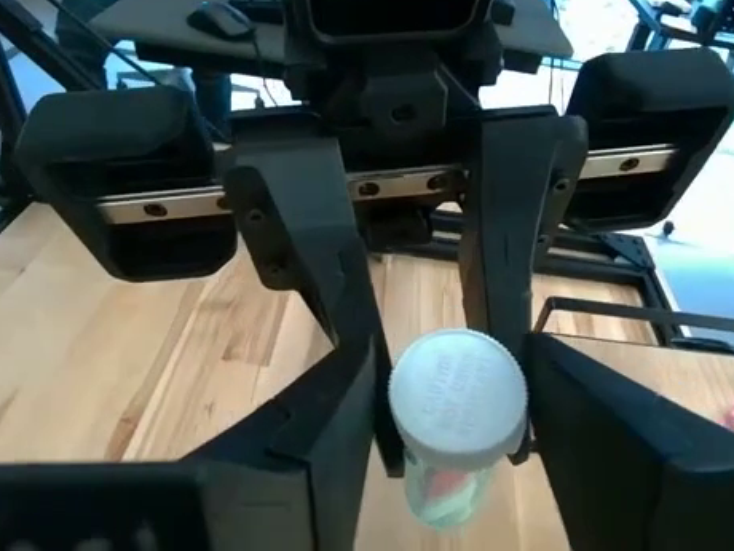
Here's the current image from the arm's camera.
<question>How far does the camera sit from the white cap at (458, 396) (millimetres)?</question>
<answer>95 millimetres</answer>
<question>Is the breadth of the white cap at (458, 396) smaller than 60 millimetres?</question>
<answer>Yes</answer>
